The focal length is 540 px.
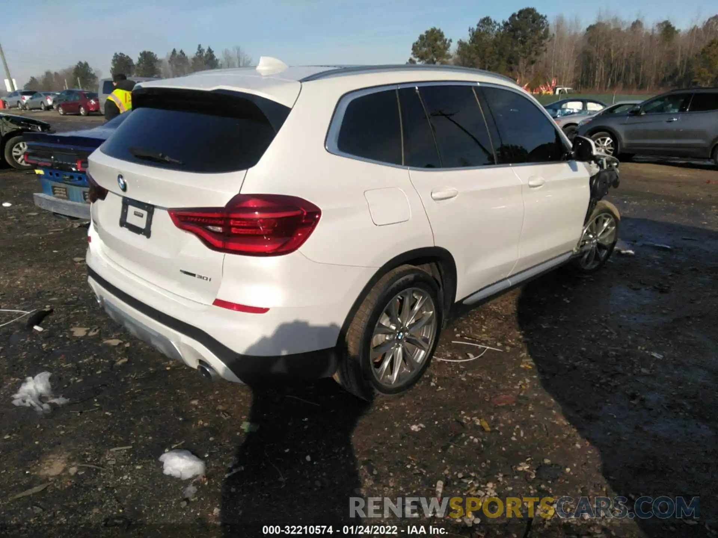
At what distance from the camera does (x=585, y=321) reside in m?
4.34

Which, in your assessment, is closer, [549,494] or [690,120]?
[549,494]

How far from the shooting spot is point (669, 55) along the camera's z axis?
62.5 metres

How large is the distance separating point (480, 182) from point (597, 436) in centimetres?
160

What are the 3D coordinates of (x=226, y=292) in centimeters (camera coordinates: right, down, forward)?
(-60, 11, 244)

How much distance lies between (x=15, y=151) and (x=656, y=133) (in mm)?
14513

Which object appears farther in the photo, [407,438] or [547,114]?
[547,114]

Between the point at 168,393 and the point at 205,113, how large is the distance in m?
1.69

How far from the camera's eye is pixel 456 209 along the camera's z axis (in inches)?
124

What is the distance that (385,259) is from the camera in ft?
9.06

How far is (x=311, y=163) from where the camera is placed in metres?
2.52

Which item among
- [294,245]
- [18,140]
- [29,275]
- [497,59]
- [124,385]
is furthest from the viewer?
[497,59]

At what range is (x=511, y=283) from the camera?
3.86 m

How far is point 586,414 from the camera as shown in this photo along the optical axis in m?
3.12

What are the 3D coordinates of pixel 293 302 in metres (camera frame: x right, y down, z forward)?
(-0.30, 0.15, 2.44)

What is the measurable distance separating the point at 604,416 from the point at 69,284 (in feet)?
14.8

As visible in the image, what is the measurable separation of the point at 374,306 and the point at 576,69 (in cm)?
7838

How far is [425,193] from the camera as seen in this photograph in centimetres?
295

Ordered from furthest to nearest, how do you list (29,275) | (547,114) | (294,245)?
(29,275)
(547,114)
(294,245)

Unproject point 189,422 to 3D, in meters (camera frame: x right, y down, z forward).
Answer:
(-0.95, 0.86, 3.01)

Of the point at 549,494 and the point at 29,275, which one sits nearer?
the point at 549,494

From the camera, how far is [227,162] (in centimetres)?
247

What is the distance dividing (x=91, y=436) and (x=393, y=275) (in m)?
1.83
